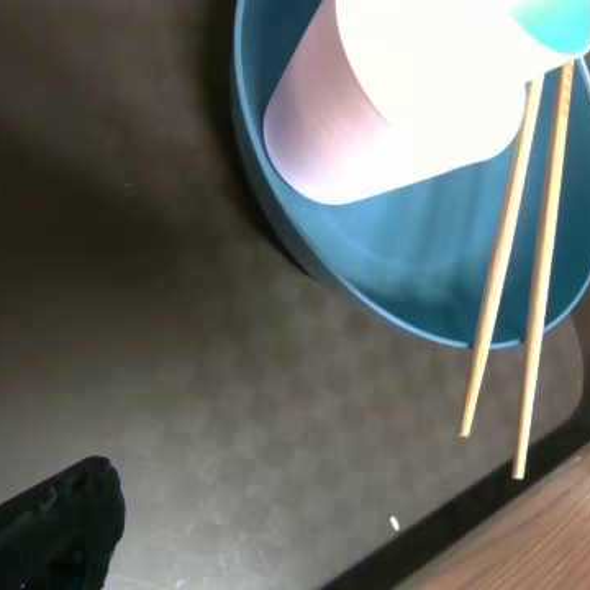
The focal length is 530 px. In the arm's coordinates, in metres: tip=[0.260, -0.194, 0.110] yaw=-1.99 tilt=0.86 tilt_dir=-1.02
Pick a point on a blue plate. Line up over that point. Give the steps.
Blue plate: pixel (395, 248)
Spot straight below the gripper: (183, 448)
Gap right in the picture ≈ 0.089 m
Gap up in the picture ≈ 0.089 m
Picture right, in the arm's axes = (cos(yaw), sin(yaw)) = (cos(-1.99), sin(-1.99)) = (-0.407, -0.913)
Picture up, in the arm's axes = (-sin(yaw), cos(yaw)) = (0.913, -0.407)
Move = gap right × picture right + gap up × picture up = 0.089 × (-0.407, -0.913) + 0.089 × (0.913, -0.407) = (0.045, -0.117) m
New position = tip + move = (0.260, -0.194) + (0.045, -0.117) = (0.305, -0.311) m
Distance to move = √(0.045² + (-0.117)²) = 0.125 m
Already lined up (within 0.02 m)? 0.125 ≥ 0.02, so no
